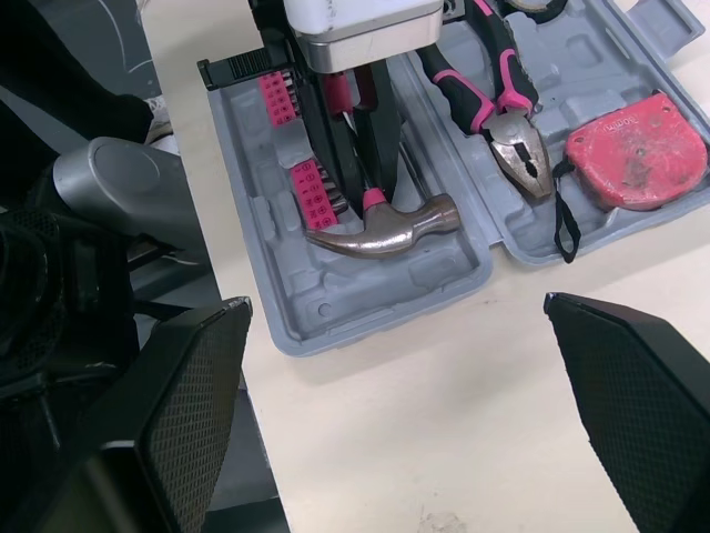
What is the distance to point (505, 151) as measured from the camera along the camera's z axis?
0.785 feet

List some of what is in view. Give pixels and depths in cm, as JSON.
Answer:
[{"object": "tape measure", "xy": [635, 149], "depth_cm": 22.0}]

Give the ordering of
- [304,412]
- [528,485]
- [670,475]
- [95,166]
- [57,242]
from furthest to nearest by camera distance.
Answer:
[95,166]
[57,242]
[304,412]
[528,485]
[670,475]

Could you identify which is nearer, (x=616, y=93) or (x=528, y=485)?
(x=528, y=485)

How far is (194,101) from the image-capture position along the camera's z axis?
31.6 centimetres

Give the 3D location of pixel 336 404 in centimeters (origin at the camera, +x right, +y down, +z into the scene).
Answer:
(-1.0, 7.2, 22.9)

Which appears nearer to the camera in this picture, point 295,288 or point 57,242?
point 295,288

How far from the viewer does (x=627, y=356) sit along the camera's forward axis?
0.071m

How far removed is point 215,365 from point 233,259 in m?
0.192

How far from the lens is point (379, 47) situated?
4.92 inches

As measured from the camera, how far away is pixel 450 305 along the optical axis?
23.2 cm

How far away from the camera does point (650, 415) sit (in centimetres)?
6.6

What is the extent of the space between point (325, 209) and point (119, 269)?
0.202 metres

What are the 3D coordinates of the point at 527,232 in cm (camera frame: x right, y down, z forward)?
(9.1, -1.8, 22.9)

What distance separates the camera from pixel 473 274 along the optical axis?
0.726 feet

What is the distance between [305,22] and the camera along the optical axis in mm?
113

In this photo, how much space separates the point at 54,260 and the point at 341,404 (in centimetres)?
23.3

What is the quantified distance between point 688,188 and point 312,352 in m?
0.205
